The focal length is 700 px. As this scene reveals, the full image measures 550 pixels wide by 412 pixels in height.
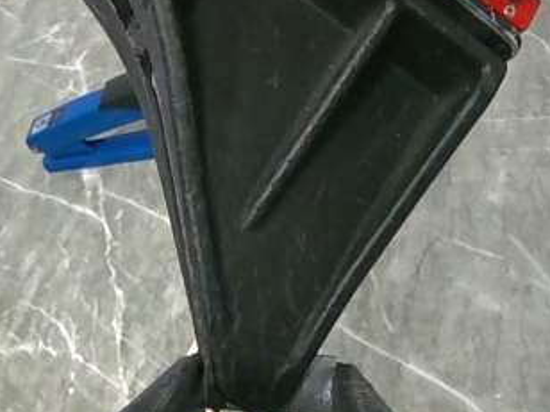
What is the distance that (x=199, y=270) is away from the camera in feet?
0.425

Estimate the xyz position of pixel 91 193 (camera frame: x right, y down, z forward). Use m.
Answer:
(-0.135, -0.008, 0.526)

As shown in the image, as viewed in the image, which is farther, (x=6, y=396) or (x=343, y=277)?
(x=6, y=396)

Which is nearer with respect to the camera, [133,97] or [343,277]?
[343,277]

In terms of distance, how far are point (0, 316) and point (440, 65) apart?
431mm

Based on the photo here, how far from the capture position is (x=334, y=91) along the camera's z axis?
0.433 ft

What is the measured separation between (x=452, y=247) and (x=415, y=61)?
10.54 inches

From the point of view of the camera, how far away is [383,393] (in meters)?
0.351

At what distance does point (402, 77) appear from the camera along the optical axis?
0.136 m

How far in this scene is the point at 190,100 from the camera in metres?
0.128

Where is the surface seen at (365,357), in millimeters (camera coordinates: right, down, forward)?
(48, 81, 367)

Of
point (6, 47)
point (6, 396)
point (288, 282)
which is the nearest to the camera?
point (288, 282)

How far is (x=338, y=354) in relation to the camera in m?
0.374

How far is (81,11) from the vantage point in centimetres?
67.6

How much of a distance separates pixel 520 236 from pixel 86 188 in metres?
0.315

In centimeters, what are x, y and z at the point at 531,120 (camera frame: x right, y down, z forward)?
(15.1, -5.0, 41.6)

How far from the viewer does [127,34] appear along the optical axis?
0.485ft

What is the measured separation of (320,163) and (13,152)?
1.679 ft

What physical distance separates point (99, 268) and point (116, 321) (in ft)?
0.159

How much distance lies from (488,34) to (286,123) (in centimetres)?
4.0

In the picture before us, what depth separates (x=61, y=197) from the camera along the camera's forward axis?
53.6 cm

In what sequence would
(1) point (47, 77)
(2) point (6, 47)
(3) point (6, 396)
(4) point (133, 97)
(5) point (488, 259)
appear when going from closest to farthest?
(5) point (488, 259) < (3) point (6, 396) < (4) point (133, 97) < (1) point (47, 77) < (2) point (6, 47)

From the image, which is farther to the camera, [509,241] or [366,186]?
[509,241]
